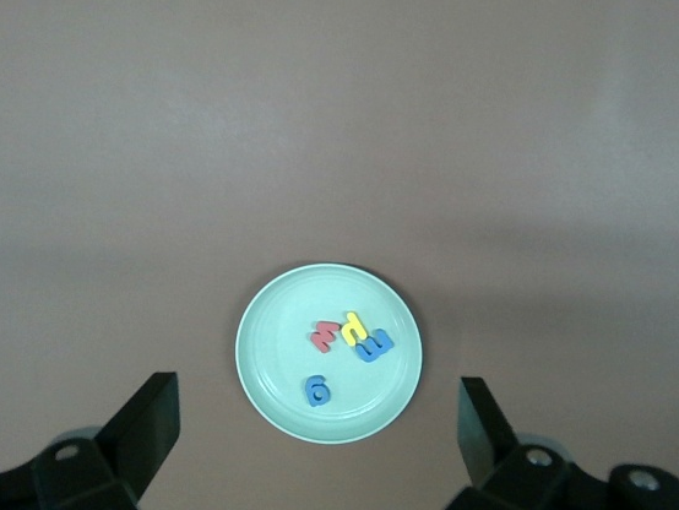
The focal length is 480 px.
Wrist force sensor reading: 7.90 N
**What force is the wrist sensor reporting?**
7.90 N

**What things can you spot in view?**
Turquoise plate, four colourful character shapes, two black gripper fingers

**side-to-side offset of the green plate at (272, 388) from fingertips
Answer in centimeters. Reply in plain English.**
I need to move sideways to line up with the green plate at (272, 388), and the move is 7.6 cm to the left.

**Along the approach axis, how far is the green plate at (272, 388) ahead of the jaws? Answer in centimeters. Reply in plain English.**
The gripper's remaining advance to be level with the green plate at (272, 388) is 35.5 cm.

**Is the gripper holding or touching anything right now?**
No, its two black fingers are apart with nothing between them.

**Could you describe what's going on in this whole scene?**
A round, pale turquoise plate sits on a plain greyish-brown surface, with four small colourful character shapes on it: one red, one yellow and two blue. Two dark gripper fingers reach in from the bottom corners, and the rest of the surface is empty.

